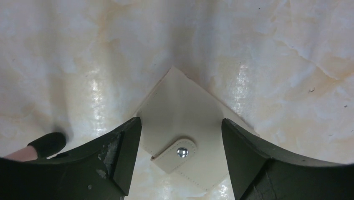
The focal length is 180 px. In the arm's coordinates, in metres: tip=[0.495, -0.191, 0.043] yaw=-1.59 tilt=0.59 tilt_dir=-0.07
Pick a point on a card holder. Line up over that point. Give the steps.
Card holder: pixel (184, 120)
Going straight down, the gripper lands at: (179, 121)
Offset right in the image ≈ 0.004 m
Offset up in the image ≈ 0.001 m
Image right, in the arm's axes = (cos(yaw), sin(yaw)) = (cos(-1.59), sin(-1.59)) = (-0.019, -1.000)
Image up, in the arm's axes = (-sin(yaw), cos(yaw)) = (1.000, -0.019)
Move = offset right * image right + offset up * image up = 0.004 * (-0.019, -1.000) + 0.001 * (1.000, -0.019) = (0.001, -0.004) m
New position = tip + move = (0.495, -0.191) + (0.001, -0.004) = (0.496, -0.195) m
Distance to move = sqrt(0.001^2 + (-0.004)^2) = 0.004 m
Lined up to begin with (within 0.02 m)? 0.004 < 0.02, so yes
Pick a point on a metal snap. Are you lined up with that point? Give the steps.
Metal snap: pixel (181, 152)
Going straight down, the gripper lands at: (179, 121)
Offset right in the image ≈ 0.001 m
Offset up in the image ≈ -0.028 m
Image right, in the arm's axes = (cos(yaw), sin(yaw)) = (cos(-1.59), sin(-1.59)) = (-0.019, -1.000)
Image up, in the arm's axes = (-sin(yaw), cos(yaw)) = (1.000, -0.019)
Move = offset right * image right + offset up * image up = 0.001 * (-0.019, -1.000) + (-0.028) * (1.000, -0.019) = (-0.028, 0.000) m
New position = tip + move = (0.495, -0.191) + (-0.028, 0.000) = (0.467, -0.191) m
Distance to move = sqrt((-0.028)^2 + 0.000^2) = 0.028 m
Lined up (within 0.02 m)? 0.028 >= 0.02, so no
